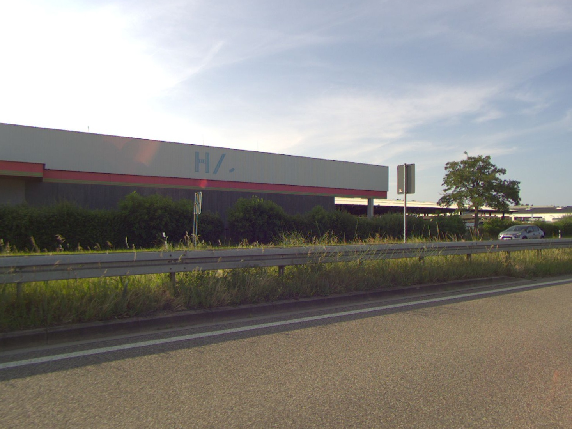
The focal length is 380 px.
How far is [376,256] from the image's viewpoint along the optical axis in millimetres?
8303

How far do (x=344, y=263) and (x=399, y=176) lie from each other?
20.3 feet

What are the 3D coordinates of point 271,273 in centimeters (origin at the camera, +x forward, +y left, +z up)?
(685, 26, -101)

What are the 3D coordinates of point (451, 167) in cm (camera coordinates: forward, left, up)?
(5142, -2141, 581)

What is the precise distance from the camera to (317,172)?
48.3 metres

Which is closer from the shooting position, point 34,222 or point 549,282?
point 549,282

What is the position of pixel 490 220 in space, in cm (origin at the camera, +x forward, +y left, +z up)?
(5390, -2760, -77)

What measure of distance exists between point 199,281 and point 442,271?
549 cm

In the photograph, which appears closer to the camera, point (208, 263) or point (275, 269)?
point (208, 263)

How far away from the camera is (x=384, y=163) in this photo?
54987 millimetres

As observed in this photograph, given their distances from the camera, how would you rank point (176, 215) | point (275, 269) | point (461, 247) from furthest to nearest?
point (176, 215) > point (461, 247) > point (275, 269)

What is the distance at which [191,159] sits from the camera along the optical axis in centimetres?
3905

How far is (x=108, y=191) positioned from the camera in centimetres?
3462

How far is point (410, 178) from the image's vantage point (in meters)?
12.3

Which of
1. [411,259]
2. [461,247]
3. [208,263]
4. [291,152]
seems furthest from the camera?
[291,152]

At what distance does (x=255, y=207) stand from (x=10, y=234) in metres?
17.3

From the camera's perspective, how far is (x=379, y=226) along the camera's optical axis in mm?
41115

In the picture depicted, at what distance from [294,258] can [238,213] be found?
78.7 ft

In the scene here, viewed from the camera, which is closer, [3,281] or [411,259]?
[3,281]

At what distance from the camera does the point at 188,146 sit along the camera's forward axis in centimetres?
3889

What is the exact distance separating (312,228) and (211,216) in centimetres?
980

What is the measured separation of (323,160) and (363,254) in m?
41.6

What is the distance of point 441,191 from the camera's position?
55741mm
